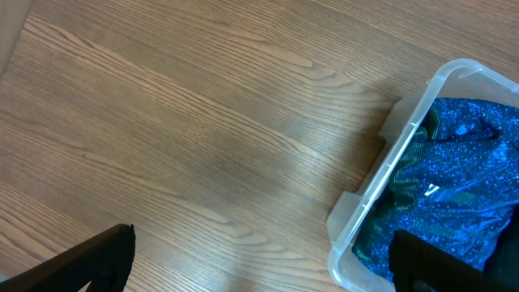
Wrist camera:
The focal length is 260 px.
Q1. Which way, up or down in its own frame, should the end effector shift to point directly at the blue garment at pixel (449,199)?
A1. Down.

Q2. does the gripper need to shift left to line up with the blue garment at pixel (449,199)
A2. Nope.

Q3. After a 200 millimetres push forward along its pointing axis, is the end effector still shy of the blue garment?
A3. Nope.

